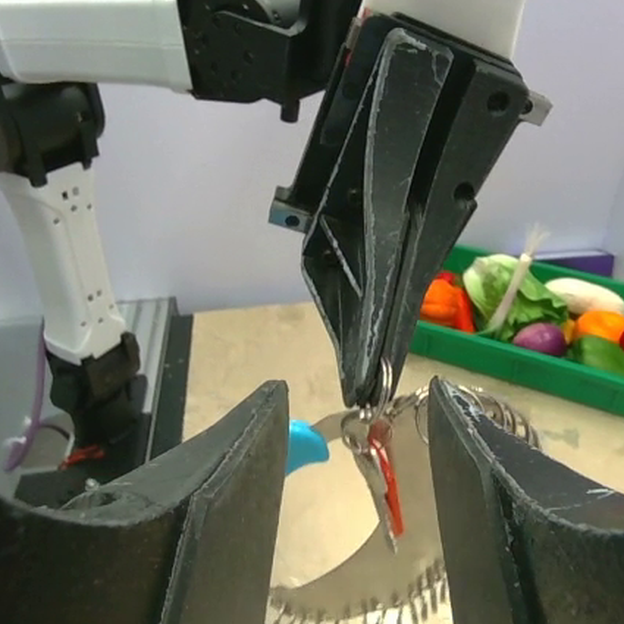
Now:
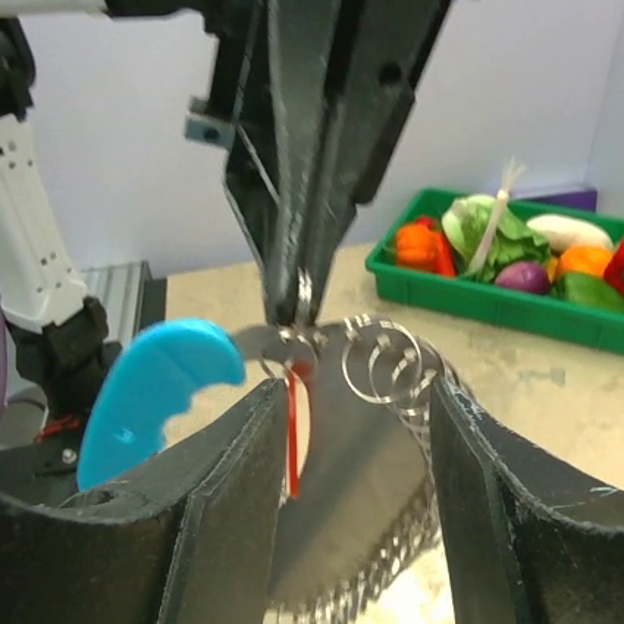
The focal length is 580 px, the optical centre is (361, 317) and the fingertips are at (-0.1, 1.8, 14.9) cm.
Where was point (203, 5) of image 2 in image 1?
[284, 99]
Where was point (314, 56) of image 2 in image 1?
[404, 176]
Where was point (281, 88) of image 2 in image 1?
[372, 200]
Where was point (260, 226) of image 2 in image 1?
[335, 308]
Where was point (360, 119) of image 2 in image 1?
[436, 229]
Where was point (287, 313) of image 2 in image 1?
[365, 394]
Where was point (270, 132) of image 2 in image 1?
[358, 234]
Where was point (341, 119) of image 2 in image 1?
[420, 228]
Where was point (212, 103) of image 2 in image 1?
[295, 194]
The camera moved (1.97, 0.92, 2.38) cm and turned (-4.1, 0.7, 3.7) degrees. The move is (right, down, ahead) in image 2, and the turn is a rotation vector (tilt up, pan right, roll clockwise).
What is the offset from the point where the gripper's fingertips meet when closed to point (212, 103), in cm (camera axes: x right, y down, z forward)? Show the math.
Match in image 1: (295, 194)
Lens distortion: small
Corrected for the turn = (295, 194) rotated by (4.1, -0.7, -3.7) degrees = (277, 155)
Shift in x = 277 − 212 = 65 px
Pixels from centre = 277 − 361 = -84 px
Depth = (focal length × move right − pixels from centre × move ahead) ÷ shift = (580 × 1.97 − (-84) × 2.38) ÷ 65 = (1142.6 − (-199.92)) ÷ 65 = 1342.52 ÷ 65 = 20.7 cm
Right of the camera = (x − centre x) × depth ÷ focal length = (212 − 361) × 20.7 ÷ 580 = -5.3 cm
Down from the camera = (y − centre y) × depth ÷ focal length = (103 − 317) × 20.7 ÷ 580 = -7.6 cm
From the fingertips = (right, down, depth) − fingertips = (-5.3, -7.6, 20.7) − (-0.1, 1.8, 14.9) = (-5.2, -9.4, 5.8) cm
Between the fingers? no
